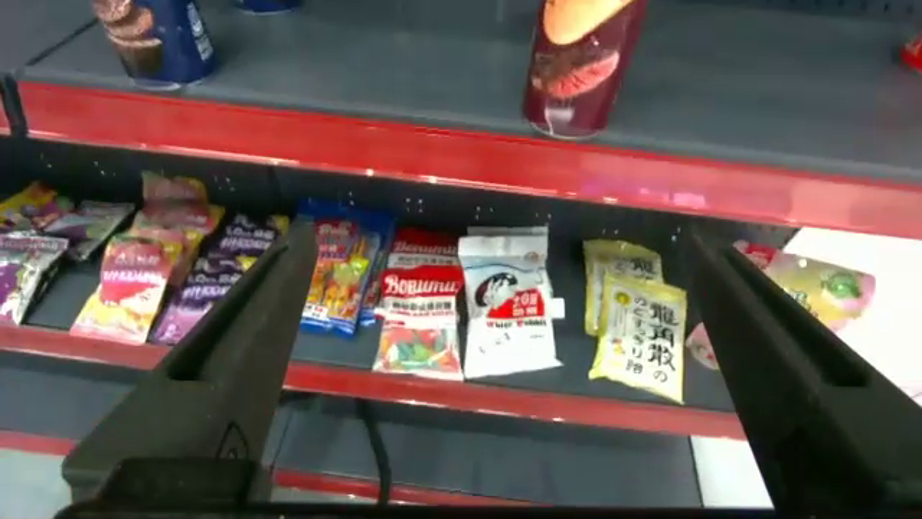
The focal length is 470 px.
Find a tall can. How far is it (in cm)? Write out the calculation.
Location: (587, 30)
Opposite edges: (532, 53), (622, 74)
Size in pixels = √((622 - 532)² + (74 - 53)²) = 92 px
Physical size ≈ 6.0 cm
Distance from the camera = focal length · physical size / size in pixels = 470 · 6.0 / 92 = 30.7 cm
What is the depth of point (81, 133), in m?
0.37
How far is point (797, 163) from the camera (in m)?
0.35
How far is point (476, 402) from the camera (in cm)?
68.8
